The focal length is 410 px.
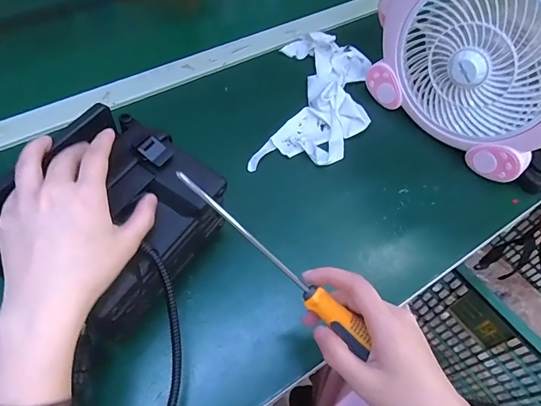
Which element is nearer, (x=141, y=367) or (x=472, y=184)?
(x=141, y=367)

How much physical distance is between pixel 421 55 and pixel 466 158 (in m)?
0.14

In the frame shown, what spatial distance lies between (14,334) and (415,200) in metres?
0.42

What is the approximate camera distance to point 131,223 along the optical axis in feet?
1.06

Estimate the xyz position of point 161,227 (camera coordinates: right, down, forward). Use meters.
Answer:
(-0.094, 0.021, 0.353)

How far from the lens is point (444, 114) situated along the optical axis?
51.6 centimetres

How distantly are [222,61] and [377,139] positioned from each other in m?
0.25

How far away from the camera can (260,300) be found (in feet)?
1.38

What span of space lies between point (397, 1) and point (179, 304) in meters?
0.43

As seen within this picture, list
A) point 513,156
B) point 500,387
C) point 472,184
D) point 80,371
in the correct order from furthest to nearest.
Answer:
point 500,387
point 472,184
point 513,156
point 80,371

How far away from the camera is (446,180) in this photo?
0.52 metres

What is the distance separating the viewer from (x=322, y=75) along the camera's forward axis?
0.58 m

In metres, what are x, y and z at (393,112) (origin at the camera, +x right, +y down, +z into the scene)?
(0.168, -0.124, 0.559)

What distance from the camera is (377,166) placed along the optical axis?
20.53 inches

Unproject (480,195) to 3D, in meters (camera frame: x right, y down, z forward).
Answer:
(0.267, -0.009, 0.520)

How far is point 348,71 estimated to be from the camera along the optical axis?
596 millimetres

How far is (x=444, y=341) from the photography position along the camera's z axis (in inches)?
39.09

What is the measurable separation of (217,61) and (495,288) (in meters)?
1.03

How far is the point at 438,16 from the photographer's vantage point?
1.534 ft

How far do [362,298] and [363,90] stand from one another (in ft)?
1.18

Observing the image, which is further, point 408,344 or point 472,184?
point 472,184

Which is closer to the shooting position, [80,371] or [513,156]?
[80,371]

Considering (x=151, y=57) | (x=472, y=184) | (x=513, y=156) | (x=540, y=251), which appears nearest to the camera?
(x=513, y=156)
